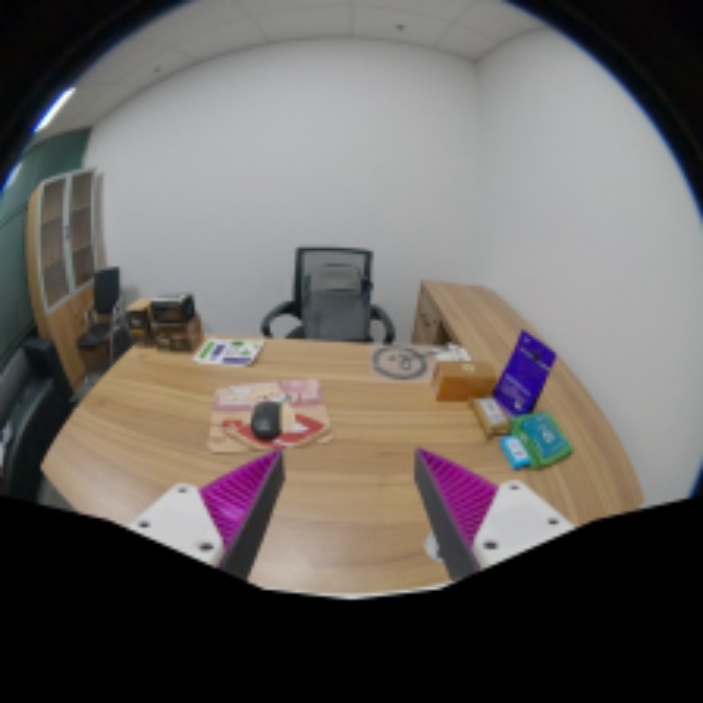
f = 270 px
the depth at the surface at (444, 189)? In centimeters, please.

154.9

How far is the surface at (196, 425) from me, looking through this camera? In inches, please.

20.3

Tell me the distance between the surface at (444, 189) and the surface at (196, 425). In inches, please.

74.1

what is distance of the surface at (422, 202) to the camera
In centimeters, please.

160.4

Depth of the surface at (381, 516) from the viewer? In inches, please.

15.3

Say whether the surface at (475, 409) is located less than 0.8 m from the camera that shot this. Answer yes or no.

yes

